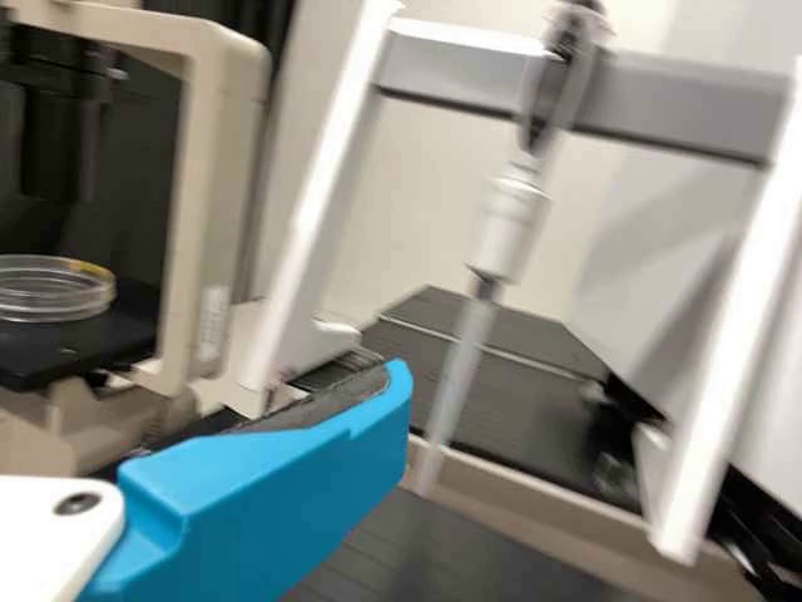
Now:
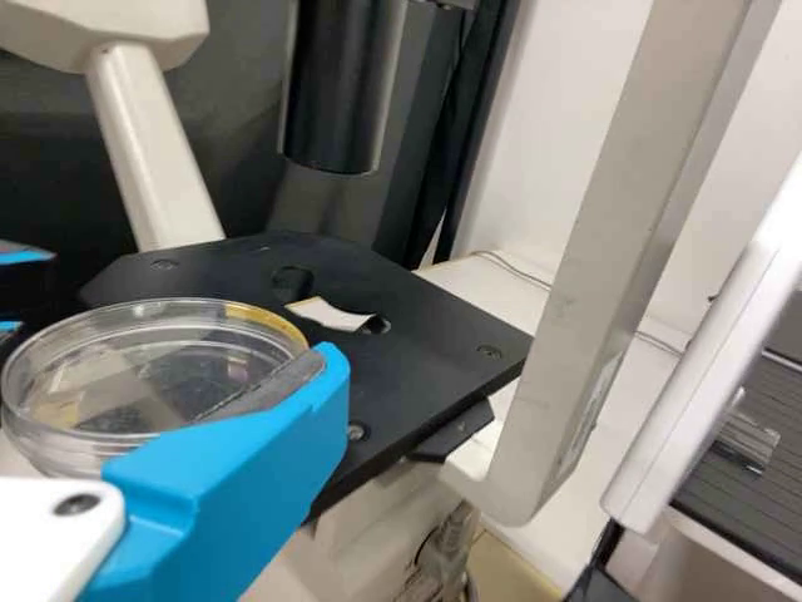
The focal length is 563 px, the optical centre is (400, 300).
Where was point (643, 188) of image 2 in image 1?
[195, 190]
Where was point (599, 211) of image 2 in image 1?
[179, 205]
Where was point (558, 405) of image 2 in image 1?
[182, 322]
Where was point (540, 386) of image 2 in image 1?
[172, 313]
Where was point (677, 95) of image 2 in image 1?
[198, 143]
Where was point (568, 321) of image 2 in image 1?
[178, 270]
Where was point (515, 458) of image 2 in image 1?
[167, 364]
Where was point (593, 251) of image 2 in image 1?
[181, 227]
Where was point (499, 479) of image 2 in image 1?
[160, 381]
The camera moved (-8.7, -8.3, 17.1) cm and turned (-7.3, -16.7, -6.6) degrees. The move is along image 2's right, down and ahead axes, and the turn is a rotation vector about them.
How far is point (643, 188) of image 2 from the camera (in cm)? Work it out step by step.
In image 1: (195, 190)
Lens distortion: small
With the camera's turn undone = (195, 190) rotated by (7.3, 16.7, 6.6) degrees = (381, 108)
Disparity in x = 381 - 643 = -262 px
Pixels from centre = 381 - 400 = -19 px
Depth = (focal length * move right - pixels from centre * move ahead) / disparity = (563 * (-8.7) - (-19) * 17.1) / (-262) = (-4898.1 - (-324.9)) / (-262) = -4573.2 / (-262) = 17.5 cm
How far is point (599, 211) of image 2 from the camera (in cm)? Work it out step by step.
In image 1: (179, 205)
Lens distortion: small
With the camera's turn undone = (179, 205) rotated by (7.3, 16.7, 6.6) degrees = (365, 123)
Disparity in x = 365 - 599 = -234 px
Pixels from centre = 365 - 400 = -35 px
Depth = (focal length * move right - pixels from centre * move ahead) / disparity = (563 * (-8.7) - (-35) * 17.1) / (-234) = (-4898.1 - (-598.5)) / (-234) = -4299.6 / (-234) = 18.4 cm
